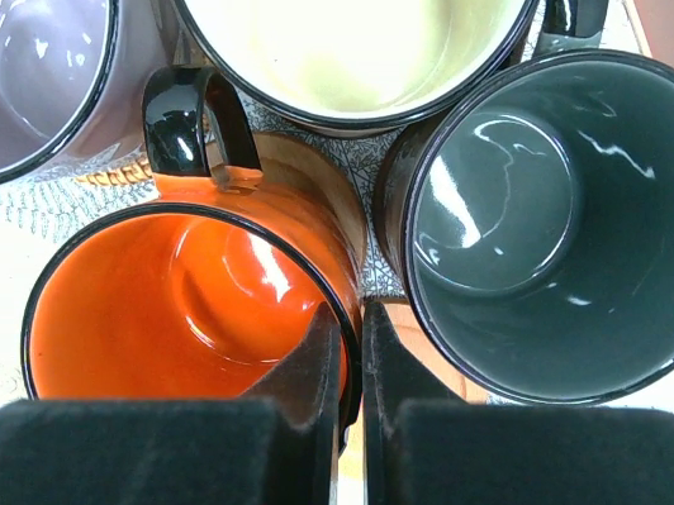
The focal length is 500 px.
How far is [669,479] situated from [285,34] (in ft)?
0.66

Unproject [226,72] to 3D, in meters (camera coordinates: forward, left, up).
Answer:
(0.116, 0.026, 0.042)

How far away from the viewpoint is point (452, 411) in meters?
0.03

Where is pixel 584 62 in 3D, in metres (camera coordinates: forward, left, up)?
(0.112, -0.057, 0.044)

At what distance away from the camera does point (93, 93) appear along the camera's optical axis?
0.383 feet

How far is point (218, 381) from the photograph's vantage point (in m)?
0.18

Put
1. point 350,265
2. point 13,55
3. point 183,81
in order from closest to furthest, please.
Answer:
point 183,81 < point 350,265 < point 13,55

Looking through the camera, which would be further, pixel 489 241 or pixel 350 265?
pixel 489 241

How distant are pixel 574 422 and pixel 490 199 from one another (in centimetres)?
17.8

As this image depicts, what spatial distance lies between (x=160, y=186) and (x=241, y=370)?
0.09 m

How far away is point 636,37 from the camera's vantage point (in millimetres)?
198

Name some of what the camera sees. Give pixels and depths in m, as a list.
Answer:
- dark green cup (574,224): 0.198 m
- grey-lilac cup (29,46): 0.193 m
- cream cup (352,15): 0.196 m
- orange cup (183,300): 0.183 m

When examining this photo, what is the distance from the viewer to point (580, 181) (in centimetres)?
19.2

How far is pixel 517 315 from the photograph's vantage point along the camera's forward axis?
0.597 feet

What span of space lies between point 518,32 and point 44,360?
0.469 ft

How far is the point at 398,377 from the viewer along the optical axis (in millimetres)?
88

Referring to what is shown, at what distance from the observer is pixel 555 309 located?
7.01 inches

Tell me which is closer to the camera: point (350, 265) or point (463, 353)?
point (463, 353)
